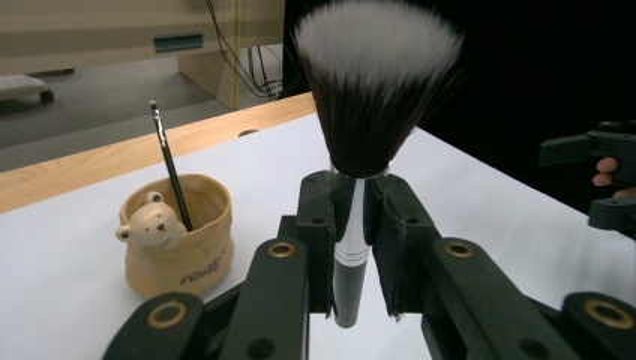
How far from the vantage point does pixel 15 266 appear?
26.4cm

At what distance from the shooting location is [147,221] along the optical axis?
7.76 inches

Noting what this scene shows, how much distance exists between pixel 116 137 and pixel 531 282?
5.142 feet

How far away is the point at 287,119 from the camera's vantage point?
22.50 inches

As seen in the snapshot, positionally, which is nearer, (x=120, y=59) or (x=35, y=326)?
(x=35, y=326)

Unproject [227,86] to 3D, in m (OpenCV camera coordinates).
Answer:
(-0.484, -0.498, 1.721)

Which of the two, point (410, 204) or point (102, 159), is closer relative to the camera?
point (410, 204)

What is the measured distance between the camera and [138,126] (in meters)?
1.505

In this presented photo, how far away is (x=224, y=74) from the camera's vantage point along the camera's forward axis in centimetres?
168.4

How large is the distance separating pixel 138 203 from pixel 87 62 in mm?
1267

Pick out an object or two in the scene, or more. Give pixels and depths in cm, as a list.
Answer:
- makeup brush (360,150): 7.6 cm

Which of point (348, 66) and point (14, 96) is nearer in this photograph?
point (348, 66)

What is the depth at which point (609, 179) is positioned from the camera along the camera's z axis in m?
0.299

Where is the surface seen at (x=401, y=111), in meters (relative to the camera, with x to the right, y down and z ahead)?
(0.018, -0.015, 0.069)

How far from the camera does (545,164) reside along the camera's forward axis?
0.323 m

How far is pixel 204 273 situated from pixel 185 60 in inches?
77.97

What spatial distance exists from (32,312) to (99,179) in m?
0.180

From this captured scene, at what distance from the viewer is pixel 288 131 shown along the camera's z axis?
499mm
